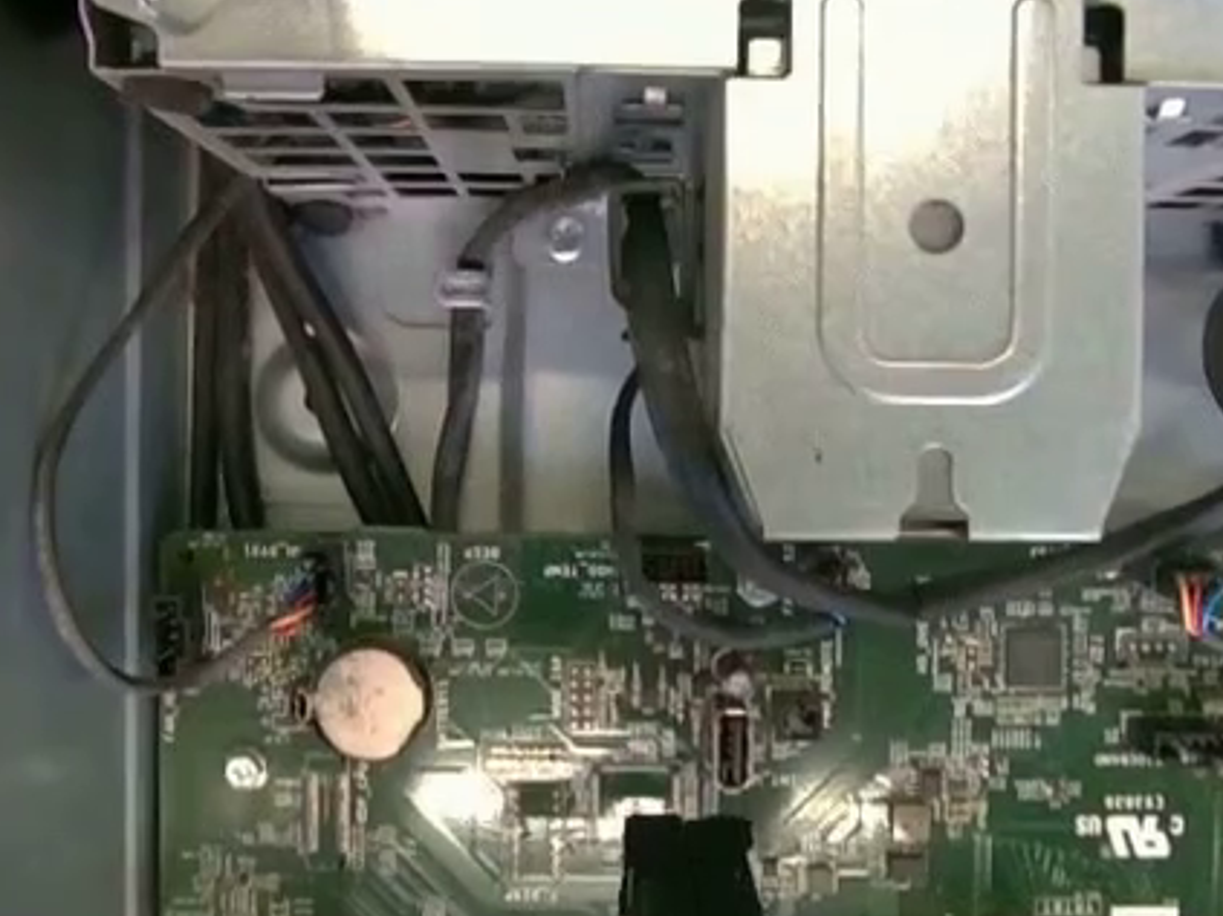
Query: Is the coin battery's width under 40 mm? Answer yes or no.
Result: Yes.
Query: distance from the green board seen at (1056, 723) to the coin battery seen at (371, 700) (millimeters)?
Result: ~127 mm
